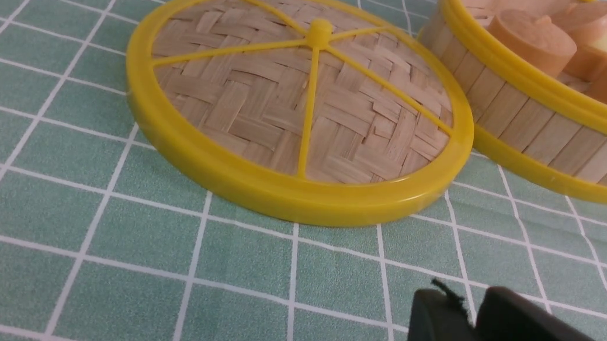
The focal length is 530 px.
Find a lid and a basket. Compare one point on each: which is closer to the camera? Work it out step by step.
Lid: pixel (589, 19), depth ≈ 41.3 cm
Basket: pixel (264, 66), depth ≈ 29.9 cm
Compare the depths: 29.9 < 41.3
Answer: basket
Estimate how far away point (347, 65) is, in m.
0.31
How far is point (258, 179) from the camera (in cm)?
25.9
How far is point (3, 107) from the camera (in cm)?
27.1
